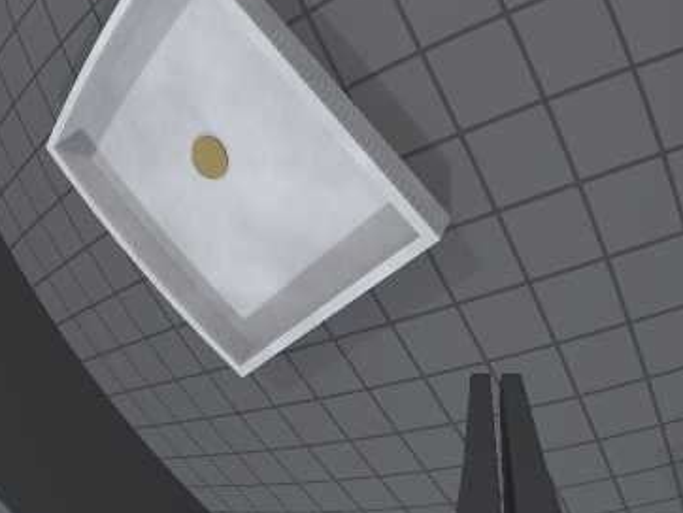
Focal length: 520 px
1. Please tell me whether the tray seen at 278,153 or point 93,472 is farther from the camera.
Point 93,472
2. At what distance from the camera does the coin seen at 210,157 appear?
Approximately 25.7 centimetres
3. How much greater is the camera distance to point 17,272 than to point 351,266?
Approximately 36.1 centimetres
4. I need to know: is point 463,202 nearer the camera than point 229,387 is? (yes/no)
Yes
5. Estimate the camera's range to point 300,263.
Approximately 26.9 centimetres
